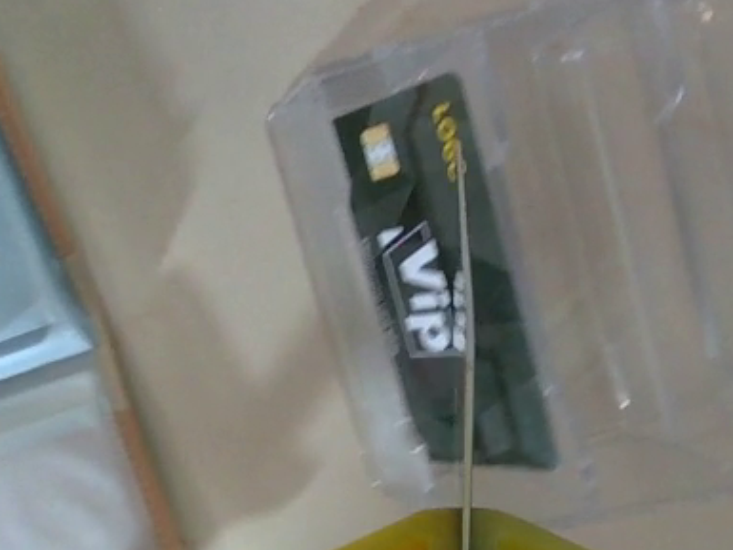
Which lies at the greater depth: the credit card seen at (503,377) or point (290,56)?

point (290,56)

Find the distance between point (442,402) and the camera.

0.17 m

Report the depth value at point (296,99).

0.19 m

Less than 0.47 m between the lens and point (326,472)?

yes

